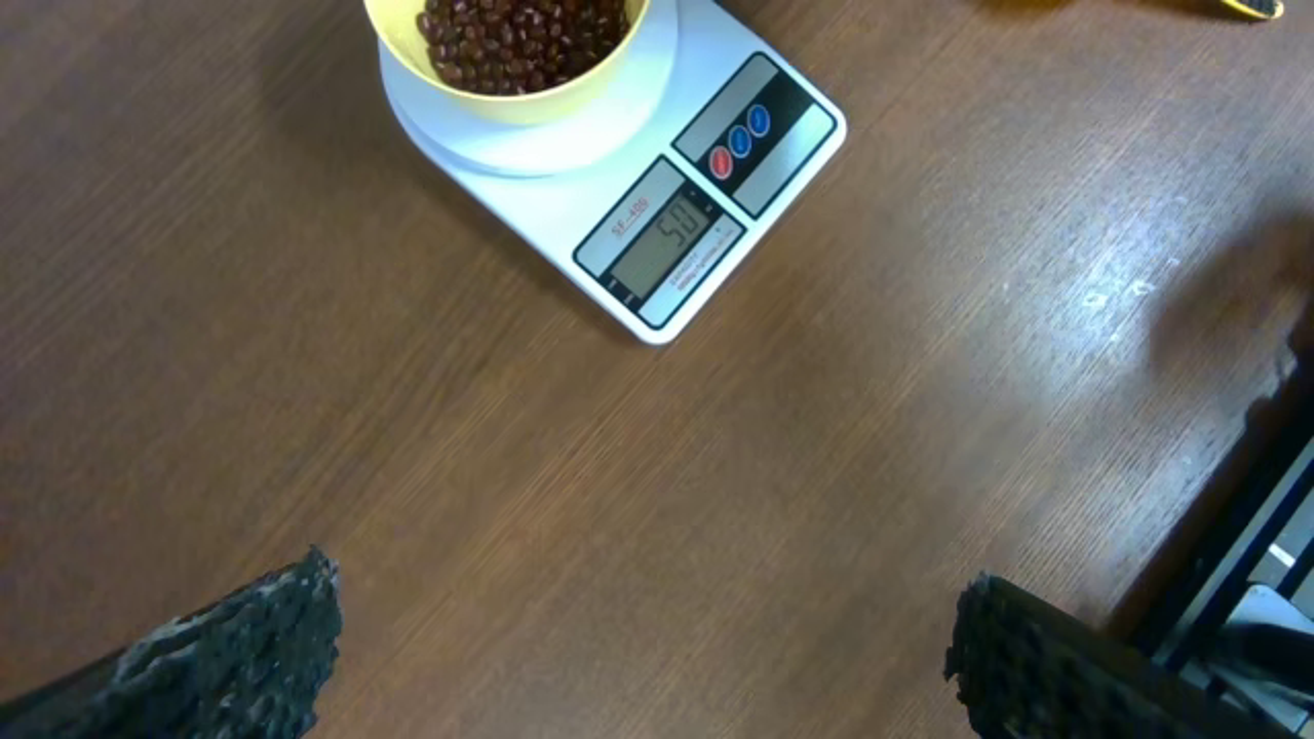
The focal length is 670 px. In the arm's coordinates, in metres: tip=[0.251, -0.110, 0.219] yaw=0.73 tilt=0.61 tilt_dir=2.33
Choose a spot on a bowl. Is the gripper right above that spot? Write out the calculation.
Bowl: at (545, 105)
Going straight down, the gripper lands at: (662, 512)
Offset right in the picture ≈ -0.050 m
Offset up in the picture ≈ 0.168 m
Picture right, in the arm's axes = (cos(yaw), sin(yaw)) = (cos(0.73), sin(0.73)) = (0.745, 0.667)
Picture up, in the arm's axes = (-sin(yaw), cos(yaw)) = (-0.667, 0.745)
Move = offset right * picture right + offset up * picture up = -0.050 * (0.745, 0.667) + 0.168 * (-0.667, 0.745) = (-0.149, 0.092) m
Target = tip + move = (0.251, -0.110) + (-0.149, 0.092) = (0.102, -0.018) m
Length of the move = sqrt((-0.149)^2 + 0.092^2) = 0.175 m
Lined up (within 0.02 m)? 0.175 >= 0.02, so no
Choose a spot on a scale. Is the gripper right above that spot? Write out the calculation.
Scale: at (641, 187)
Going straight down, the gripper lands at: (662, 512)
Offset right in the picture ≈ -0.011 m
Offset up in the picture ≈ 0.153 m
Picture right, in the arm's axes = (cos(yaw), sin(yaw)) = (cos(0.73), sin(0.73)) = (0.745, 0.667)
Picture up, in the arm's axes = (-sin(yaw), cos(yaw)) = (-0.667, 0.745)
Move = offset right * picture right + offset up * picture up = -0.011 * (0.745, 0.667) + 0.153 * (-0.667, 0.745) = (-0.110, 0.107) m
Target = tip + move = (0.251, -0.110) + (-0.110, 0.107) = (0.141, -0.003) m
Length of the move = sqrt((-0.110)^2 + 0.107^2) = 0.153 m
Lined up (within 0.02 m)? 0.153 >= 0.02, so no
